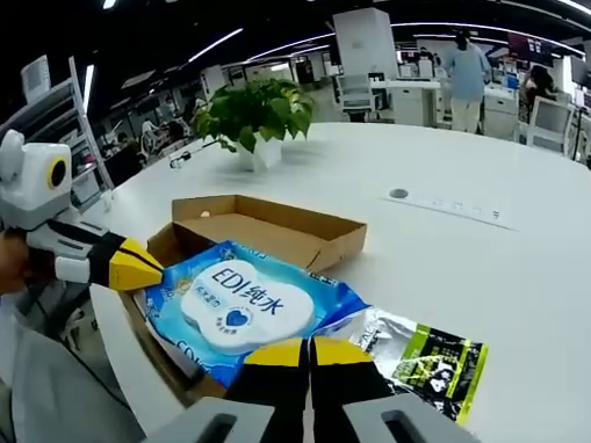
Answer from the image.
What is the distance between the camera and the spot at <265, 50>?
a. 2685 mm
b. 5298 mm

b.

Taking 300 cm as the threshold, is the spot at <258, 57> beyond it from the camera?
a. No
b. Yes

b.

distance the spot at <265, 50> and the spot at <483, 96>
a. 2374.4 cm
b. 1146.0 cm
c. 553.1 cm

c.

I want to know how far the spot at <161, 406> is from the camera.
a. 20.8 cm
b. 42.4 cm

a.

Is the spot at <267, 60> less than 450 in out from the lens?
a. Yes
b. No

a.

